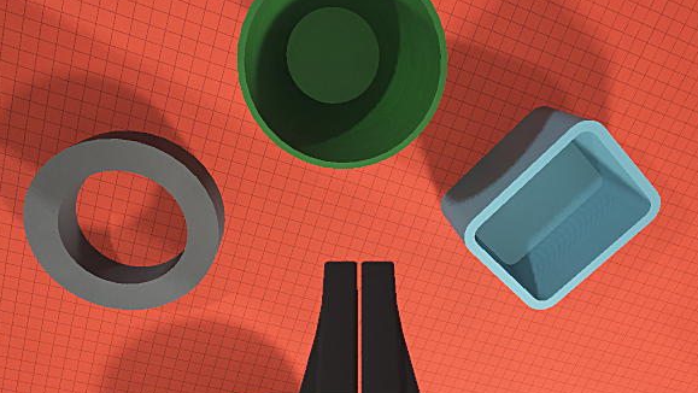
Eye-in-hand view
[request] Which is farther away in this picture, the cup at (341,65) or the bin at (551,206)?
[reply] bin
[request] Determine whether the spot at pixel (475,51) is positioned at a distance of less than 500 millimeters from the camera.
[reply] Yes.
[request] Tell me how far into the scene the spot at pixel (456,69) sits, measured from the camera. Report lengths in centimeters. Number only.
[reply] 30.3
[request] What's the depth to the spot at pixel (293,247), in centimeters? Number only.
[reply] 33.5
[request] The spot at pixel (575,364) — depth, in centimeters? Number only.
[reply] 39.1
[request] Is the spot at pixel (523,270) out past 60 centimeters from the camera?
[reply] No.
